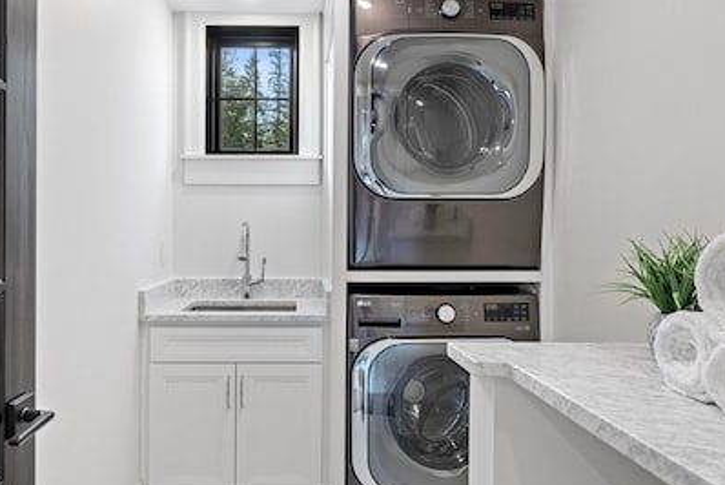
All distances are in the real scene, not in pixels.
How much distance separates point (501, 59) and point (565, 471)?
171 centimetres

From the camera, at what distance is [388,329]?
239 centimetres

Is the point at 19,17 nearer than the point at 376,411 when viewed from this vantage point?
Yes

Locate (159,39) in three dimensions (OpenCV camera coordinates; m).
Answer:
(-1.00, -1.00, 2.96)

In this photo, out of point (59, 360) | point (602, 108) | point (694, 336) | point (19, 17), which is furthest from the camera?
point (602, 108)

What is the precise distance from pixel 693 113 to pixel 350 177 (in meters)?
1.16

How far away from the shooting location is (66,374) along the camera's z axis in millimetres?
1725

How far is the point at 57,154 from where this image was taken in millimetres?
1641

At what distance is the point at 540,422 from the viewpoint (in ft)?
3.90

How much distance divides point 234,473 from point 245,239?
47.9 inches

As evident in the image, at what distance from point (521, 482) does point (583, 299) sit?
114 cm

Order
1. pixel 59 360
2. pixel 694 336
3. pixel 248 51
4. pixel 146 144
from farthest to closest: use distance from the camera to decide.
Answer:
pixel 248 51 > pixel 146 144 > pixel 59 360 > pixel 694 336

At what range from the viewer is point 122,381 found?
2.38 m

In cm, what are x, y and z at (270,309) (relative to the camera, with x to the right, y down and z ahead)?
(-49, 35, 320)

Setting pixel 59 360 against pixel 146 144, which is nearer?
pixel 59 360

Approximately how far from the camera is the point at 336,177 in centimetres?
237

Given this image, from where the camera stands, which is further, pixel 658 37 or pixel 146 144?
pixel 146 144

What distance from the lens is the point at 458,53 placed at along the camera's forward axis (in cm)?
243

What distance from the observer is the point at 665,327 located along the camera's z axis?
1002mm

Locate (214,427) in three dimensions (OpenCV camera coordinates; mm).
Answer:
(-670, 831, 2714)

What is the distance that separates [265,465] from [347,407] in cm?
62

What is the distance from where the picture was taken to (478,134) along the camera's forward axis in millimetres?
2463

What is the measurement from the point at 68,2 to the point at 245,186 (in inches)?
67.6
